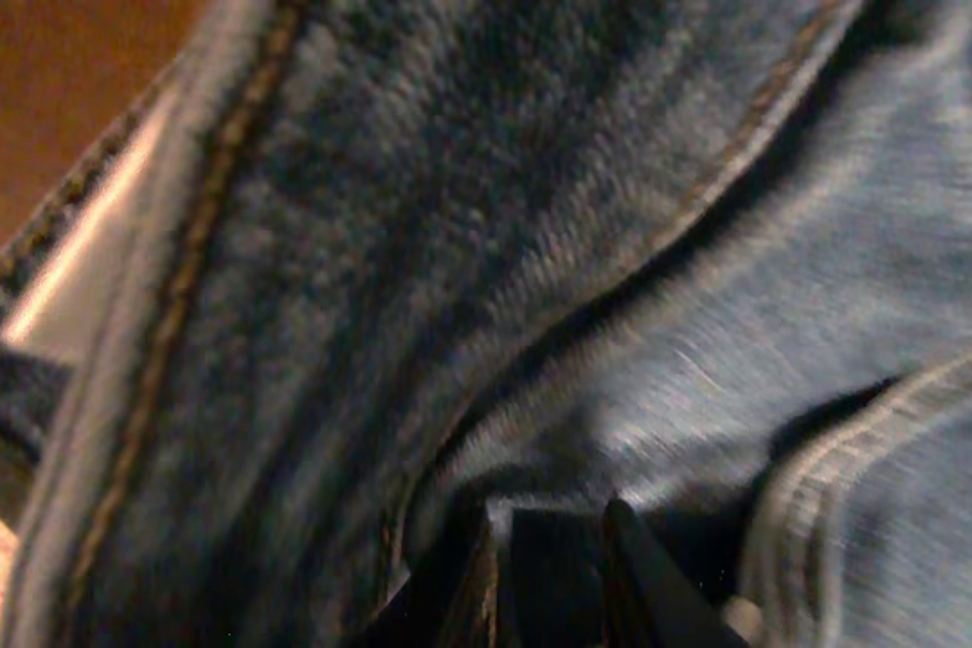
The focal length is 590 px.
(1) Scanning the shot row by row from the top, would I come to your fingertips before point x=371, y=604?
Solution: yes
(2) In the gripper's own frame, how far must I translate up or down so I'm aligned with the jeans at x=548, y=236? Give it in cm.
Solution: 4.0cm up
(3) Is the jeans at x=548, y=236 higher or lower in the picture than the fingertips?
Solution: higher
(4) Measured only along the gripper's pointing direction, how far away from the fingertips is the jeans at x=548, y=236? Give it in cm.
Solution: 3.3cm
